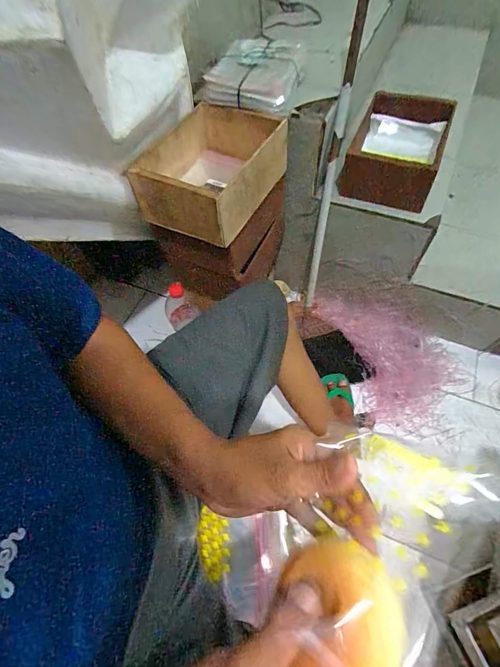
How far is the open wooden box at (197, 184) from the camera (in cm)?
66.0
